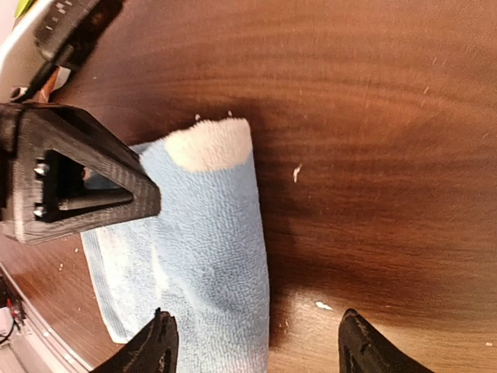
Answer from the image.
Query: what in-plane offset gets the end effector aligned with the cloth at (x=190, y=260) in the wrist cam view
A rough figure will do.
Result: left by 0.03 m, up by 0.01 m
Query: How far ahead, along the approach direction, is the cloth from the gripper fingers? A rough figure will do.
Result: 0.03 m
